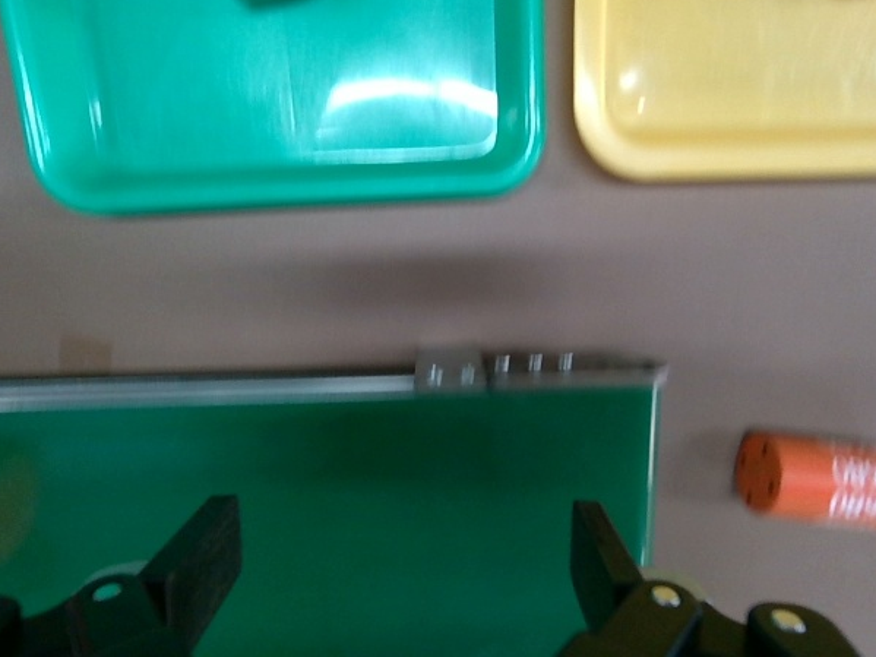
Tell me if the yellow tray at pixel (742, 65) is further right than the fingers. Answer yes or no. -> Yes
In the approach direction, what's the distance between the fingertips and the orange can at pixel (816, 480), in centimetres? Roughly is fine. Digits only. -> 13
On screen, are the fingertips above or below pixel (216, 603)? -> Above
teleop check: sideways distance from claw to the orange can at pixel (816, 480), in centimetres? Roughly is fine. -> right 21
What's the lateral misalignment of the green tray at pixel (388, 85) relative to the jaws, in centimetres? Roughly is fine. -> left 2
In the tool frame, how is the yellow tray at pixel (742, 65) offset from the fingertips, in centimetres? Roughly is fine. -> right 16, up 17 and forward 14
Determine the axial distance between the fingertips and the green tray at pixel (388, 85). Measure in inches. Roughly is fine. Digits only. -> 6
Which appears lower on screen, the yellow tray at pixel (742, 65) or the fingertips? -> The fingertips
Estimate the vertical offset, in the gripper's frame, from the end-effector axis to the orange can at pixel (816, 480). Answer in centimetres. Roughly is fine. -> down 5
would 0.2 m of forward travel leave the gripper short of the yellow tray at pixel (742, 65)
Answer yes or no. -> No
